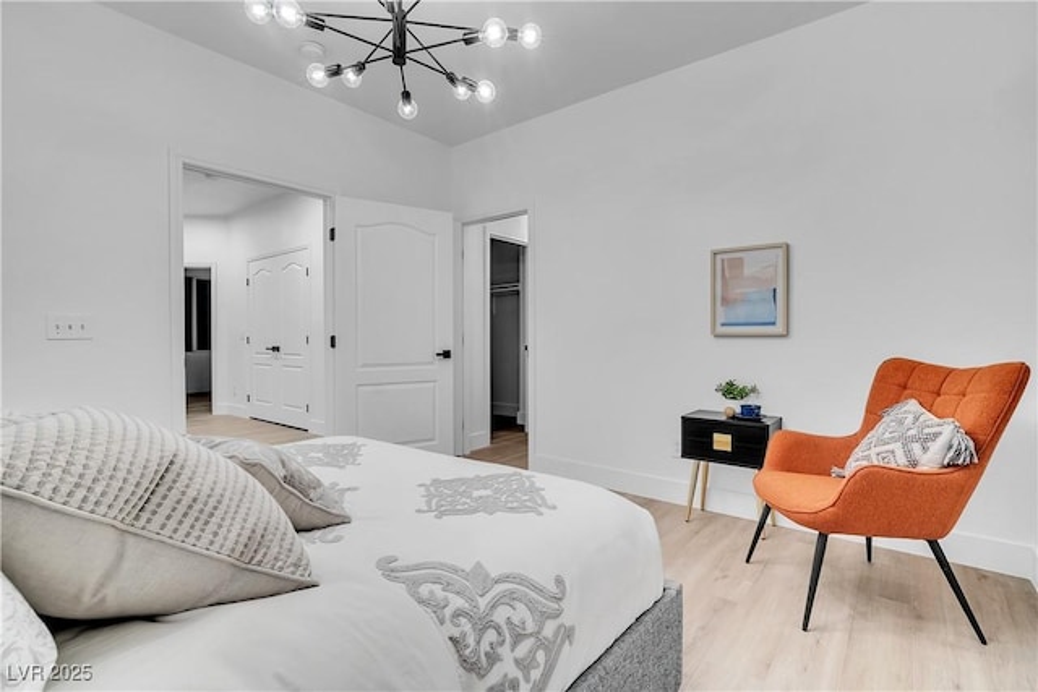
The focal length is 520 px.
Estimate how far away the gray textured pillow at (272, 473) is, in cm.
113.6
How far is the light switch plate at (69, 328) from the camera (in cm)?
255.9
